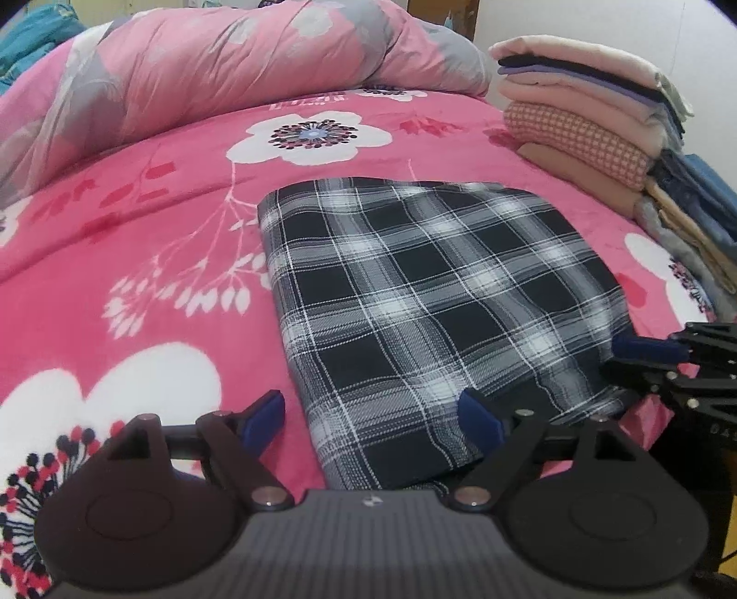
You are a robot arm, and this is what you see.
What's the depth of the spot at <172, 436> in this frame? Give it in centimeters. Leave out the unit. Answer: 7.9
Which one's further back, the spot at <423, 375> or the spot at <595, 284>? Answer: spot at <595, 284>
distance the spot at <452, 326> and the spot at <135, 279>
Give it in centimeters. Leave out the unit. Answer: 24.0
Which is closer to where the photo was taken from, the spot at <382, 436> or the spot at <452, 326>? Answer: spot at <382, 436>
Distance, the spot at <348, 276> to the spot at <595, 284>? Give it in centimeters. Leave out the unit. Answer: 16.9
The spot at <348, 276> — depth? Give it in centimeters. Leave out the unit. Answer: 20.6
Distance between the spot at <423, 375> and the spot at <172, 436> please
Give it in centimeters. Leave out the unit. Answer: 11.3
